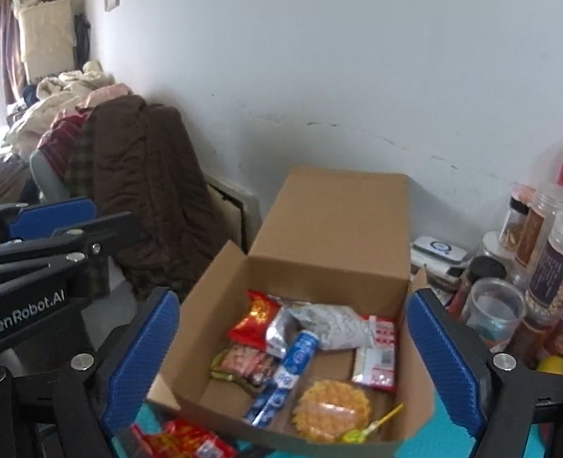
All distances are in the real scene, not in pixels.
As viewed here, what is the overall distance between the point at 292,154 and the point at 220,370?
56.4 cm

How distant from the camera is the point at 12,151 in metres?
1.36

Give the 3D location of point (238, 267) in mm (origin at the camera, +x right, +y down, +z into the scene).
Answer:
(-57, 52, 454)

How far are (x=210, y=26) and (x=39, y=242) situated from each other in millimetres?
973

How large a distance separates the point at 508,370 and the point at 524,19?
49.6cm

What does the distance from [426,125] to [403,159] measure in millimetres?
83

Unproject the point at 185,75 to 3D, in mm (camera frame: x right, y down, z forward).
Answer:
(-345, -535, 1074)

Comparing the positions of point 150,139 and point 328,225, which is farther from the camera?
point 150,139

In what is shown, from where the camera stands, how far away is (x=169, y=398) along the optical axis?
333 millimetres

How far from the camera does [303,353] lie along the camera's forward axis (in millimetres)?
373

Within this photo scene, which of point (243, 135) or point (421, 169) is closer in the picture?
point (421, 169)

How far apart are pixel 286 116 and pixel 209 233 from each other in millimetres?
405

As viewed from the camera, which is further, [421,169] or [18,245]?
[421,169]

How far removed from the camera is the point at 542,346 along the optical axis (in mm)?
337

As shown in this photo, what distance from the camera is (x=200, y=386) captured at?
36.8 cm

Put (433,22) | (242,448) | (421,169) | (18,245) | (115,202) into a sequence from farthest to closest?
(115,202) → (421,169) → (433,22) → (242,448) → (18,245)

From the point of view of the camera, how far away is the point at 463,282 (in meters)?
0.43

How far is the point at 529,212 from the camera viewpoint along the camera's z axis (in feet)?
1.11

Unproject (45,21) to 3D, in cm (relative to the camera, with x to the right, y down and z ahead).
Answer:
(-194.2, -159.2, 183.4)

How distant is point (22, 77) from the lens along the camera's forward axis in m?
2.03

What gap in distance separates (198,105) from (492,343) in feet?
3.51

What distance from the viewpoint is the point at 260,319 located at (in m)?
0.38

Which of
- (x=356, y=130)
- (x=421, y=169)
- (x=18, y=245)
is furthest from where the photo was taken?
(x=356, y=130)
